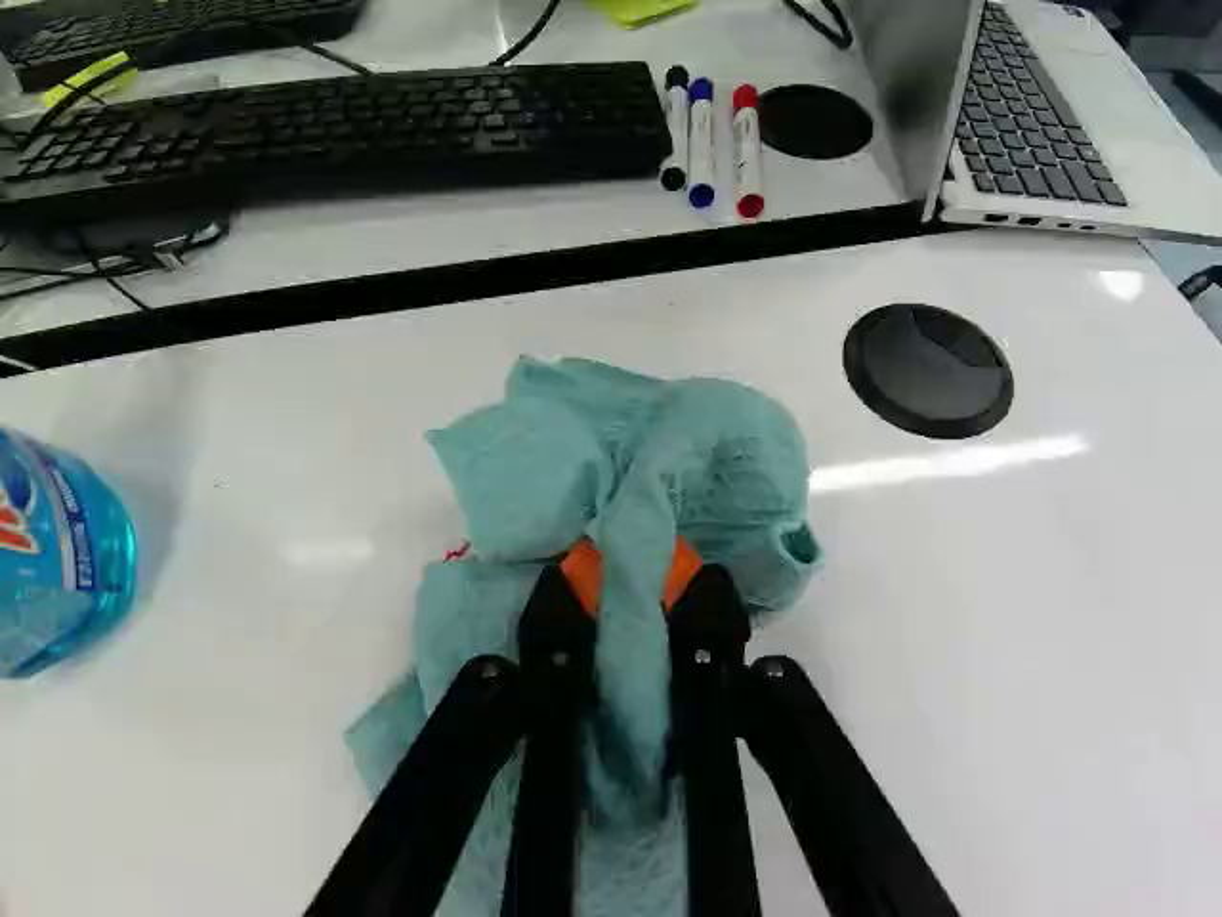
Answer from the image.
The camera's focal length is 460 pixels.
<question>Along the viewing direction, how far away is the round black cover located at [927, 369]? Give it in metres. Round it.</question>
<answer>The depth is 0.25 metres.</answer>
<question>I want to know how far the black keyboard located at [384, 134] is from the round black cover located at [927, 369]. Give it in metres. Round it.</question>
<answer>Somewhere around 0.35 metres.</answer>
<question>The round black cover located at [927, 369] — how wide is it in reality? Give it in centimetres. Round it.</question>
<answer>9 centimetres</answer>
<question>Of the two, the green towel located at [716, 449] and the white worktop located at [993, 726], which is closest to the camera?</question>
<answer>The green towel is closer to the camera.</answer>
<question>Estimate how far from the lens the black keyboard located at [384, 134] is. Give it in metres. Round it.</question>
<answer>0.28 metres.</answer>
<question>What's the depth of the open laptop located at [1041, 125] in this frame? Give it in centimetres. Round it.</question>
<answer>Its depth is about 31 centimetres.</answer>
